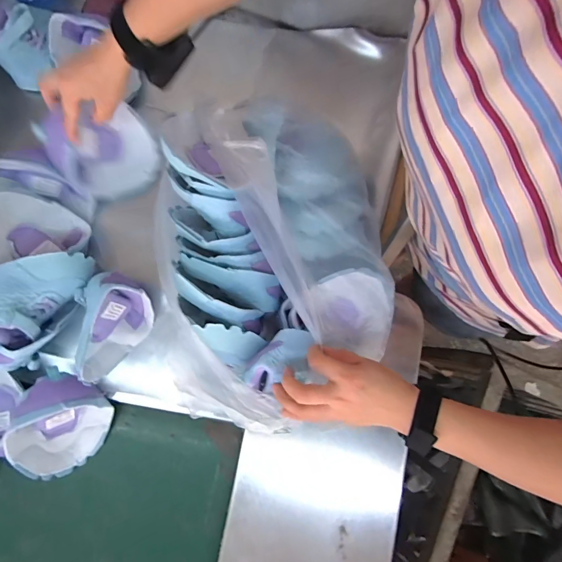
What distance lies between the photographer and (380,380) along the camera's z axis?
373 mm

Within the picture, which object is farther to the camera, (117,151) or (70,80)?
(117,151)

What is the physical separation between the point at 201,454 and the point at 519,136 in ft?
1.82

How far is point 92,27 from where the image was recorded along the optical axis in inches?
21.06

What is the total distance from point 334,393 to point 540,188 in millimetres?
251

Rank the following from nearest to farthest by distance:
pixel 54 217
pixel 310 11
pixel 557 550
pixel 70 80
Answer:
pixel 70 80
pixel 54 217
pixel 310 11
pixel 557 550

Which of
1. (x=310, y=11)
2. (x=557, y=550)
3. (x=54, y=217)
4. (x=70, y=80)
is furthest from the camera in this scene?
(x=557, y=550)

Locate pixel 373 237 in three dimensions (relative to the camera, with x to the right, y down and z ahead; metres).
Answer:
(0.127, -0.060, 0.493)

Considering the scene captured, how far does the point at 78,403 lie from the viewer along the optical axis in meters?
0.48

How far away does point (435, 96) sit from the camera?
246mm

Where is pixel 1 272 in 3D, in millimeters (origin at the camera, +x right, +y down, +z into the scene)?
(-323, -10, 419)

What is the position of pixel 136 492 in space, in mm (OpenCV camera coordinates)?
(-217, 317, 542)

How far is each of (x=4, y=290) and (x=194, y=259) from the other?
22.1cm

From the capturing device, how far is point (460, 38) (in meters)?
0.22

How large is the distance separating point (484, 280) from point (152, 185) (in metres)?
0.48

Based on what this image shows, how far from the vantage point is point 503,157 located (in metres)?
0.23

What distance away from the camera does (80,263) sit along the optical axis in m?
0.47

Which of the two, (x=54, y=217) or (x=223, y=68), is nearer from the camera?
(x=54, y=217)

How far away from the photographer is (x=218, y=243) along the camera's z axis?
1.447 ft

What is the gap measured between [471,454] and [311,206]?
1.059 ft

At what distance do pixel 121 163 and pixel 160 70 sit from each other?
0.499 feet

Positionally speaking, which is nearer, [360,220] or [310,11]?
[360,220]

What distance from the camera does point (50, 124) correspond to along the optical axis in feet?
1.54
